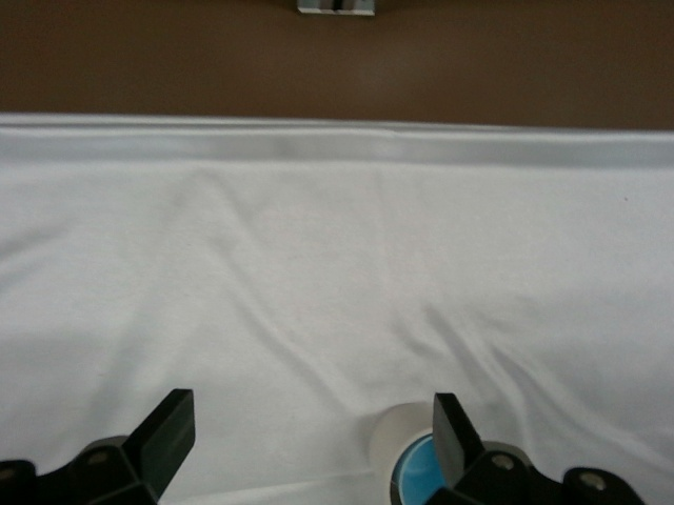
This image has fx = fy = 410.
| required lateral move for the mug @ (395, 440) | Right |
| wrist-cam end effector alignment to the blue cup @ (416, 475) | Right 6.7cm, down 11.3cm |
| depth at the mug @ (395, 440) | 33.3cm |
